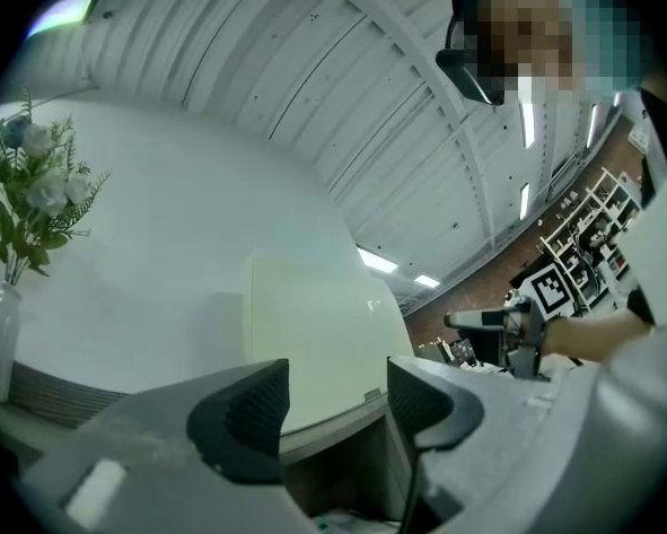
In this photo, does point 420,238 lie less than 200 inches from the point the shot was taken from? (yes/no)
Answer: Yes.
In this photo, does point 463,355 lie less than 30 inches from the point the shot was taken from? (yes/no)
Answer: No.
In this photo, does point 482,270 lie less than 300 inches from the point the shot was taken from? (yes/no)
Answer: Yes.
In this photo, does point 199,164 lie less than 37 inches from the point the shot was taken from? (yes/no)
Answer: Yes.
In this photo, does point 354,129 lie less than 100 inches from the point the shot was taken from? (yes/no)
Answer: Yes.
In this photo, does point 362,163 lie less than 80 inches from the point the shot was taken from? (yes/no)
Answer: Yes.
